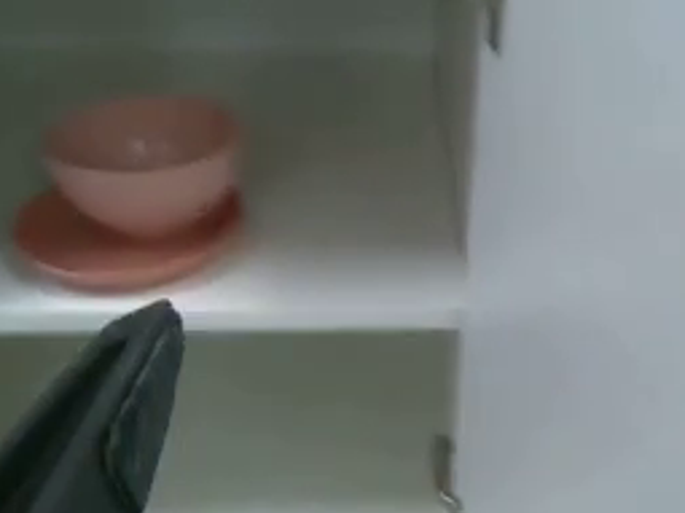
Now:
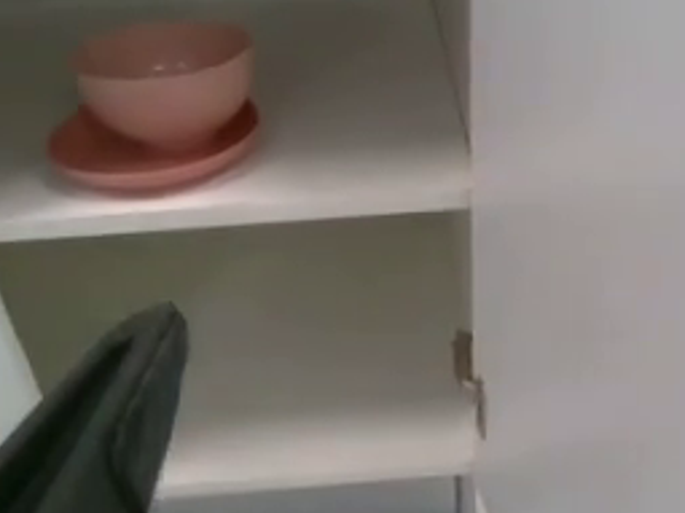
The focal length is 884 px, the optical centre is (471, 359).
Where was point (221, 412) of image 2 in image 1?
[187, 505]
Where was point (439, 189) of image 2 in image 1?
[430, 307]
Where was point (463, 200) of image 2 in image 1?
[454, 319]
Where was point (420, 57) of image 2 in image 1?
[420, 141]
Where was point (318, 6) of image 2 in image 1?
[317, 67]
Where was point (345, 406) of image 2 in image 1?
[316, 496]
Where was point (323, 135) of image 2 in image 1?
[311, 231]
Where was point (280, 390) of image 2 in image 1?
[250, 472]
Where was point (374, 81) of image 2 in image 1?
[370, 168]
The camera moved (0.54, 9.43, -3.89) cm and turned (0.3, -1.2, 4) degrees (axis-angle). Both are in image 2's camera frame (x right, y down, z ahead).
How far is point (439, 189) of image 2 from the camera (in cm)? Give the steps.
Same point in image 1: (430, 307)
Lens distortion: small
Without the rotation = (430, 307) rotated by (-0.3, 1.2, -4) degrees = (445, 314)
Parallax in y = 314 - 189 = 125 px
Pixels from centre = 314 - 359 = -45 px
Depth = (focal length × move down - pixels from centre × move ahead) / parallax = (884 × 9.43 - (-45) × (-3.89)) / 125 = (8336.12 - 175.05) / 125 = 8161.07 / 125 = 65.3 cm
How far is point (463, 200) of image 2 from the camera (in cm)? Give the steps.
Same point in image 1: (454, 319)
Lens distortion: small
Without the rotation = (454, 319) rotated by (-0.3, 1.2, -4) degrees = (470, 324)
Parallax in y = 324 - 200 = 124 px
Pixels from centre = 324 - 359 = -35 px
Depth = (focal length × move down - pixels from centre × move ahead) / parallax = (884 × 9.43 - (-35) × (-3.89)) / 124 = (8336.12 - 136.15) / 124 = 8199.97 / 124 = 66.1 cm
